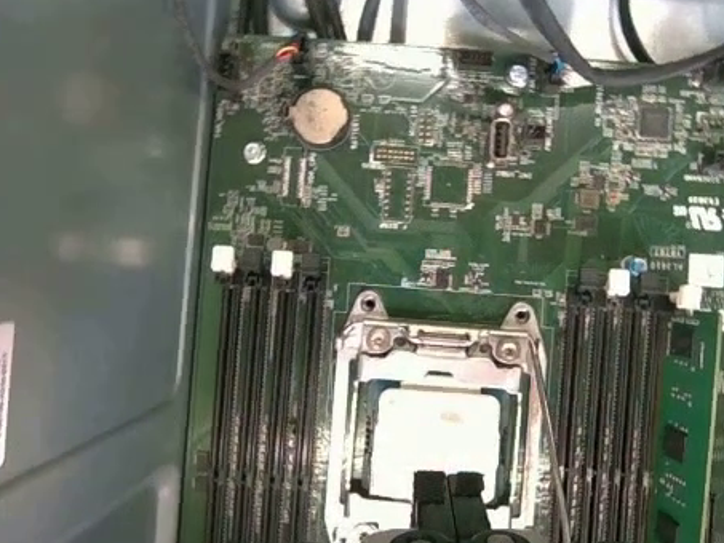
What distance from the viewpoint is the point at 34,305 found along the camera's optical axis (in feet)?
0.474

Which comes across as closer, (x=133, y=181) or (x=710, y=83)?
(x=133, y=181)

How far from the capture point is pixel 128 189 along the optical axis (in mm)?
184

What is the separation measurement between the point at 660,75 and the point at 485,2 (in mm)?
73

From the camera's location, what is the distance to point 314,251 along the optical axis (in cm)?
23.4

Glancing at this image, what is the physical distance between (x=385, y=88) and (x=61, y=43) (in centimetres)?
11.7

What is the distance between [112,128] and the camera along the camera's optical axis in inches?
6.76

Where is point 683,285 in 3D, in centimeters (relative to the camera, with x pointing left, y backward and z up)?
(-11.7, -22.2, -0.5)

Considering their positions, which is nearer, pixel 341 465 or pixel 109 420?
pixel 109 420

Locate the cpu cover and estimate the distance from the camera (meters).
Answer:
[433, 339], 0.224 meters

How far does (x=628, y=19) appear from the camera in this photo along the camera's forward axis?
0.743ft

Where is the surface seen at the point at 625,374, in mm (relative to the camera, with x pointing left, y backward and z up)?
(-94, -221, -37)

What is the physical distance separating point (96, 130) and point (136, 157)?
0.023 m

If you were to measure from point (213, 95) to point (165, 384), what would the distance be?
10.5 centimetres

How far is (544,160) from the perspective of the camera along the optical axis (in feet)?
0.745

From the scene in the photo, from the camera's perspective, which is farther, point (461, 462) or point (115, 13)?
point (461, 462)

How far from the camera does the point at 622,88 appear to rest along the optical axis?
225mm

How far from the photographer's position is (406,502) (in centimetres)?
22.3
